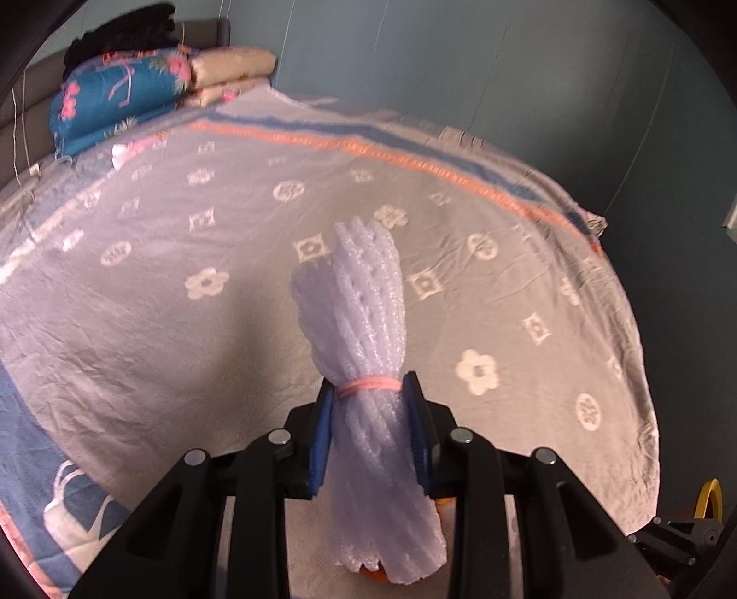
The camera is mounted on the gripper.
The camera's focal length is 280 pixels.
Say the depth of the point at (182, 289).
244 millimeters

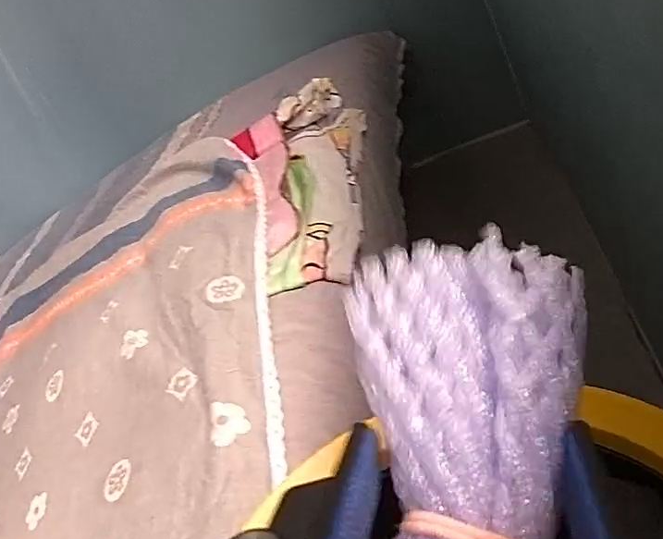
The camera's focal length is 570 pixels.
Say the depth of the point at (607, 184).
792 millimeters

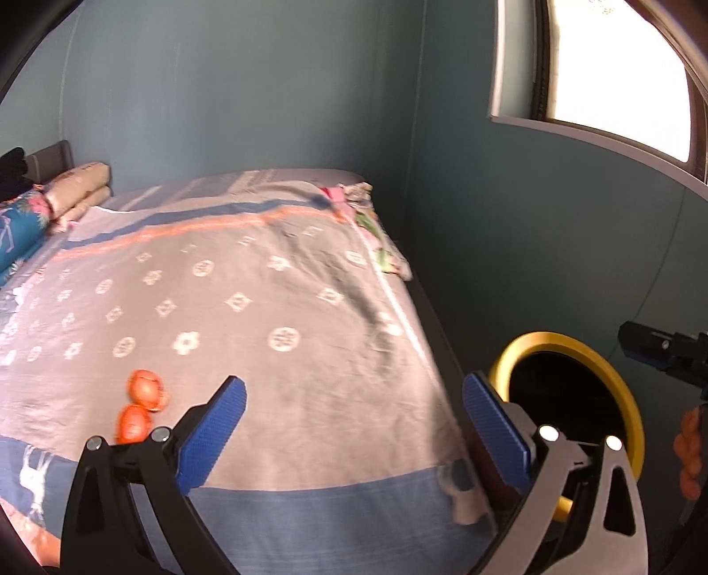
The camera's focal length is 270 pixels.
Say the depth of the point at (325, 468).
240 millimeters

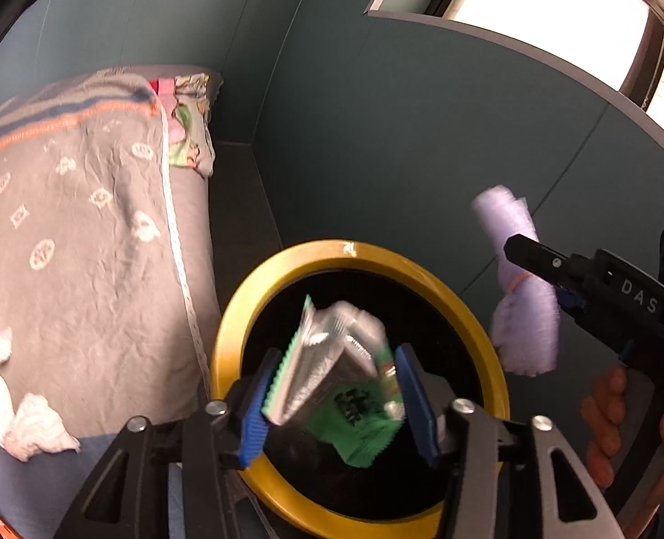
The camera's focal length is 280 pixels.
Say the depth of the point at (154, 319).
218 millimeters

